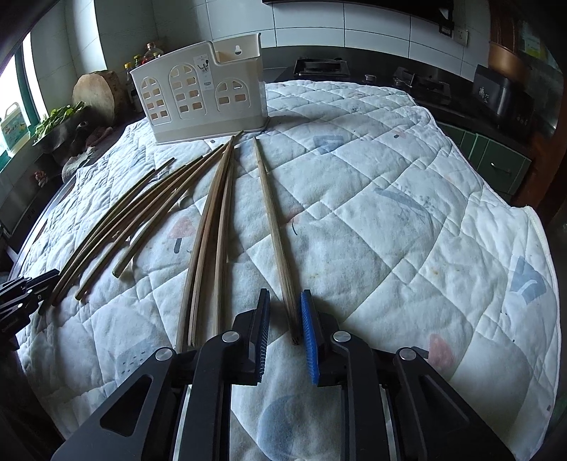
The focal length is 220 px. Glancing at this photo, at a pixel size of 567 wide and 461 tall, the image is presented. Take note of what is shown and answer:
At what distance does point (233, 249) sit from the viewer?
0.505ft

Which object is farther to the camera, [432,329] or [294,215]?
[294,215]

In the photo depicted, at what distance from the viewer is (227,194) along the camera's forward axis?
0.185 meters

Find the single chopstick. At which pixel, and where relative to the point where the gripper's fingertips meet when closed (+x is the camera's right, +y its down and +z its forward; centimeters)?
(275, 234), offset (-0.6, -4.1, 2.6)

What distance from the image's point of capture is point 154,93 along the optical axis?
21.9 cm

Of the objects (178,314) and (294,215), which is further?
(294,215)

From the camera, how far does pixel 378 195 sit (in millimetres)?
178

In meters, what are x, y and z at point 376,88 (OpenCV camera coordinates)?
(0.244, -0.395, 0.424)

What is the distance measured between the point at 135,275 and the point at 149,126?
42.5 centimetres

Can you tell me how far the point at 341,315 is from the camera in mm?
120

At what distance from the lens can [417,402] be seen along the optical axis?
40 millimetres

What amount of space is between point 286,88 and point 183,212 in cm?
41.7

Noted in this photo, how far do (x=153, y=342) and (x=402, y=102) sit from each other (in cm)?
56.4

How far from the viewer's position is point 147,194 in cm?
20.2

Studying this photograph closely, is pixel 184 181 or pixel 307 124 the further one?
pixel 307 124

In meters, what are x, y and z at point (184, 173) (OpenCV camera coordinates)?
(-0.107, -0.074, 0.213)

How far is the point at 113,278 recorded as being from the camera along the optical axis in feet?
0.469

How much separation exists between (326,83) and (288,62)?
591mm
